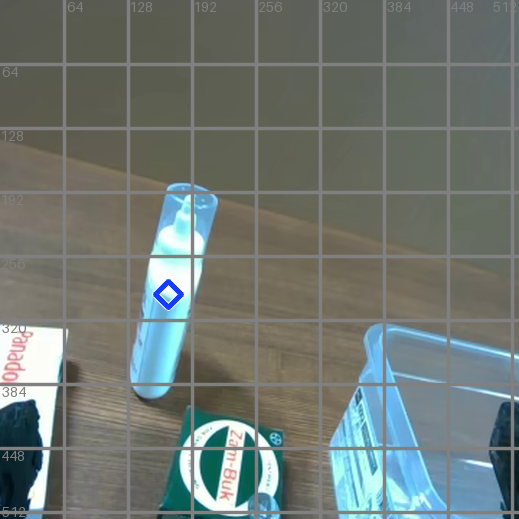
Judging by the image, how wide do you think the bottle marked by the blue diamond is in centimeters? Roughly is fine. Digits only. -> 3
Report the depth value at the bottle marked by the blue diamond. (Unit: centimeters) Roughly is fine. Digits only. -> 26
